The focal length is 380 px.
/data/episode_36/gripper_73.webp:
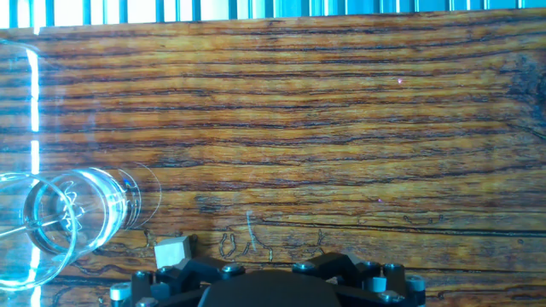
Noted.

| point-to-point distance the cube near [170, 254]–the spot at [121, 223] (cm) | 6.7 |
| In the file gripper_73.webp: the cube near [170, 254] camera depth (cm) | 38.2 |
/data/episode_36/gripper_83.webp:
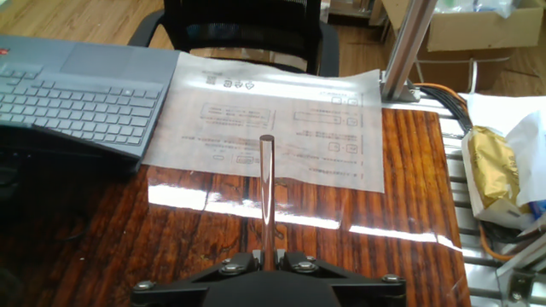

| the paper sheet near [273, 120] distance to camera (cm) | 59.8 |
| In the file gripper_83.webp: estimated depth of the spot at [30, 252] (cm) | 47.1 |
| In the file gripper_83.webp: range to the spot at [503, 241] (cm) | 44.9 |
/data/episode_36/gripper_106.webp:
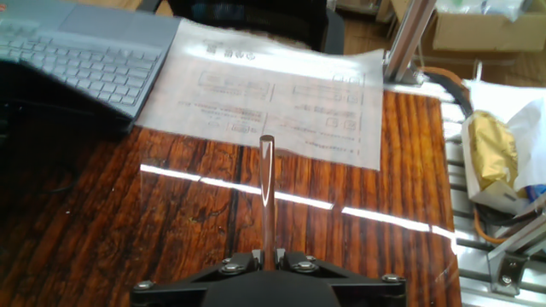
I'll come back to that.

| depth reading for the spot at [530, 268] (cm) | 45.3 |
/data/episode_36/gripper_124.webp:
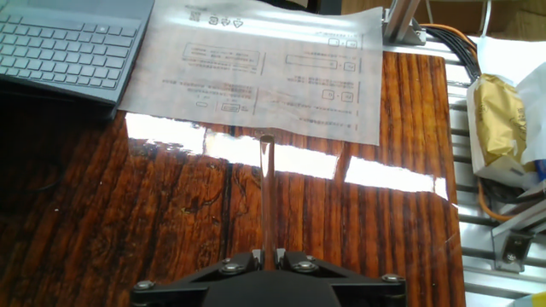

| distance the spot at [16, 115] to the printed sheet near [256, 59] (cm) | 32.5 |
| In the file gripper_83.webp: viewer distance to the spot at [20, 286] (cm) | 44.5 |
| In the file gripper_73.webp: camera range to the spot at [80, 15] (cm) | 41.2 |
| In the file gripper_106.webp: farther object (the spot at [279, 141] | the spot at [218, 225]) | spot at [279, 141] |
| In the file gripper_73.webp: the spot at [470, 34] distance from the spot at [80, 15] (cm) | 41.6 |
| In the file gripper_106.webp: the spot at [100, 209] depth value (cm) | 46.5 |
